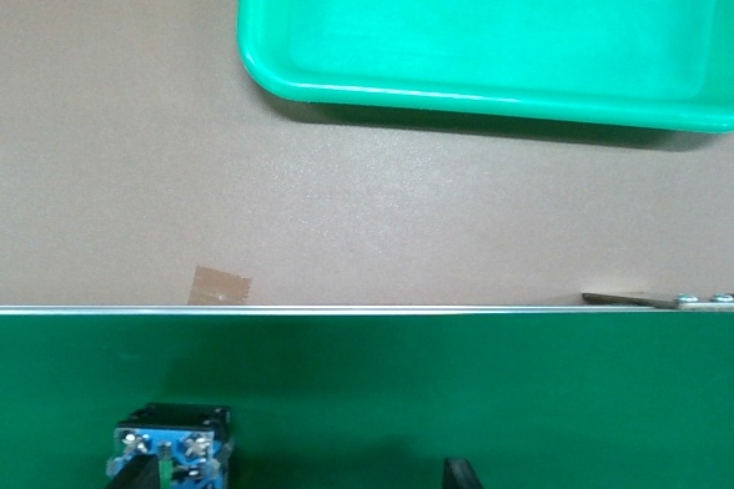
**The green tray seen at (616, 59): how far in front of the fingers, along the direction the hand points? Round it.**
10 centimeters from the fingertips.

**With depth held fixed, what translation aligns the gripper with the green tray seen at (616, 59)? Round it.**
Correction is 15 centimeters right and 17 centimeters up.

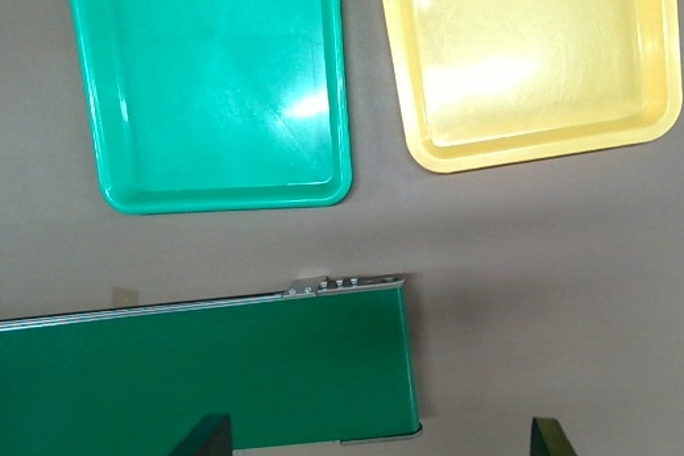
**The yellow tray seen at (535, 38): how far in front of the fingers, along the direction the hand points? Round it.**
36 centimeters from the fingertips.

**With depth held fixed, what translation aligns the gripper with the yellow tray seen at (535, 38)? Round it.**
Correction is 13 centimeters right and 22 centimeters up.

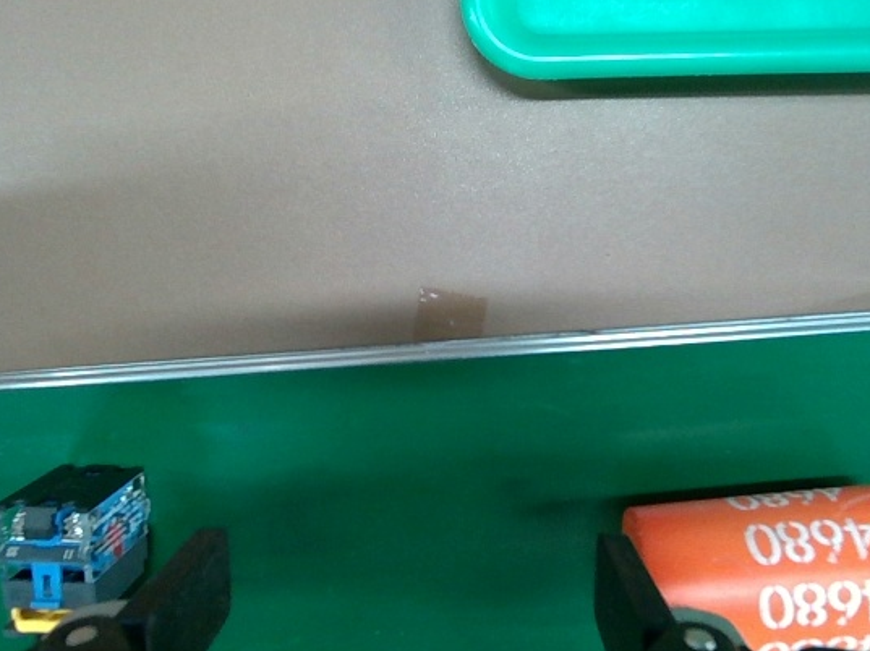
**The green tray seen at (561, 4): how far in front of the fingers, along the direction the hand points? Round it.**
10 centimeters from the fingertips.

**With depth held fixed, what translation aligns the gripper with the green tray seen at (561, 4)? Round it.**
Correction is 5 centimeters right and 18 centimeters up.

